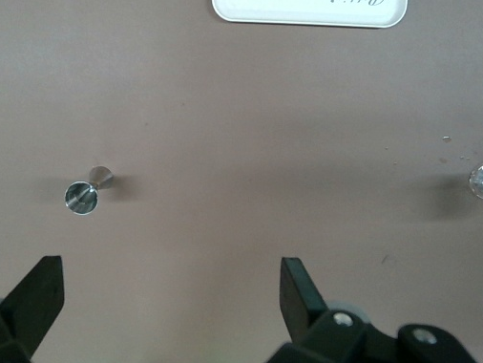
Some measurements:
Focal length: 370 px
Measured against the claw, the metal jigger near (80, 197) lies left.
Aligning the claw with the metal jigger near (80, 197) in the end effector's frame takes 15.3 centimeters to the left and 5.1 centimeters down.
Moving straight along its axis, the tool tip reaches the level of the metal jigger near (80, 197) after 35.9 centimeters.
